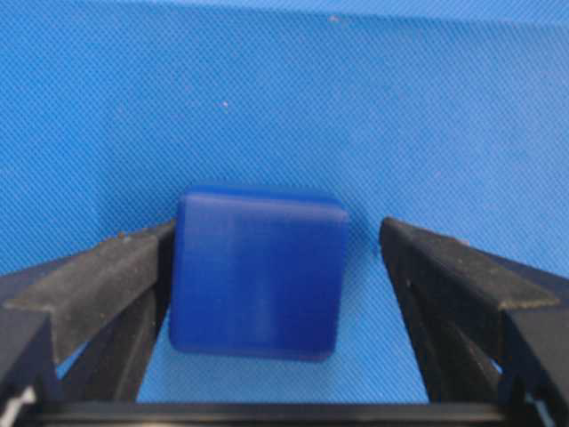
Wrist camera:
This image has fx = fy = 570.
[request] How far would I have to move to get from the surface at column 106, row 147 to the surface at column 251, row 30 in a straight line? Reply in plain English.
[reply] I get 56 mm.
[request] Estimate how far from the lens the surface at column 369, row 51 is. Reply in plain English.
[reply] About 171 mm from the camera.
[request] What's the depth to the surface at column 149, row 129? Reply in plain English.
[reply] The surface at column 149, row 129 sits about 172 mm away.
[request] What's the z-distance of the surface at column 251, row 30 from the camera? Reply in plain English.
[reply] Depth: 169 mm.
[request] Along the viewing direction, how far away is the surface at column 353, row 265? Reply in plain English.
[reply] The surface at column 353, row 265 sits about 178 mm away.
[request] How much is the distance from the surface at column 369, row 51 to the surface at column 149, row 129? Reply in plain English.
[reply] About 71 mm apart.
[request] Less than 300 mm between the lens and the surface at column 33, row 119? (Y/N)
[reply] Y
